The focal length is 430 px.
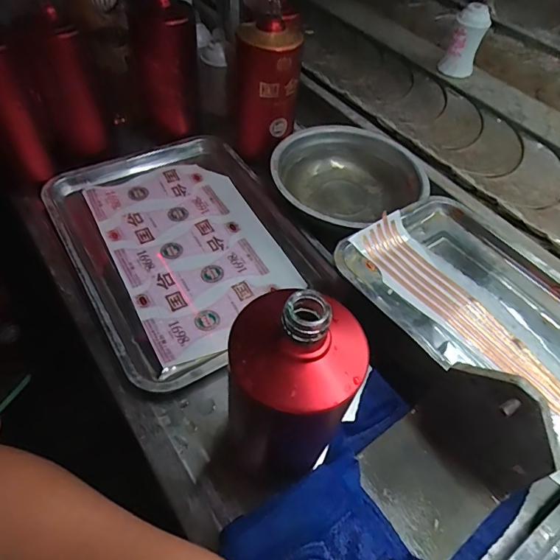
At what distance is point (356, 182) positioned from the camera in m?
0.62

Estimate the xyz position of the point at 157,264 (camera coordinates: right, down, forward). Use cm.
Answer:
(-14.4, -1.8, 50.0)

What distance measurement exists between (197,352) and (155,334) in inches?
1.96

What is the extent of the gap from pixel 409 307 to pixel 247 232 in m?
0.22

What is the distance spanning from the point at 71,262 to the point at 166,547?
349 millimetres

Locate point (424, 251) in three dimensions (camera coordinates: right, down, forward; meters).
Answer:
(0.162, -0.032, 0.477)

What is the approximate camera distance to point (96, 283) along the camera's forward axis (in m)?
0.48

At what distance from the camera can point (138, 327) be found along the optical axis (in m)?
0.45

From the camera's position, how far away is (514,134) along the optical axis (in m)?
0.67

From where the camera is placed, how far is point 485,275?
1.557ft

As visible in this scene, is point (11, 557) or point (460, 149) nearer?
point (11, 557)

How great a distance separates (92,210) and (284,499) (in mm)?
428

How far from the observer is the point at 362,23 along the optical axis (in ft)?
2.89

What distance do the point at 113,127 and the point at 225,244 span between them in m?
0.39

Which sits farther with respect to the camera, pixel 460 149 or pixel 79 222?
pixel 460 149

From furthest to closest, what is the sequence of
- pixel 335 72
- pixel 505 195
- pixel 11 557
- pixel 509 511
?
1. pixel 335 72
2. pixel 505 195
3. pixel 509 511
4. pixel 11 557

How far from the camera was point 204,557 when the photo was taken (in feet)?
0.70

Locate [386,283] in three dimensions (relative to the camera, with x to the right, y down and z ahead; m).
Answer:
(0.112, 0.003, 0.450)

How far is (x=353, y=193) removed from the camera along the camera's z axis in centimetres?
60.7

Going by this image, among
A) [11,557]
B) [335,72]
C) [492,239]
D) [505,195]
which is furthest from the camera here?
[335,72]

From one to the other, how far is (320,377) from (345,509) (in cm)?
15.4

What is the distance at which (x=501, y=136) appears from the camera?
2.217ft

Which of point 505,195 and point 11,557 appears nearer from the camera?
point 11,557
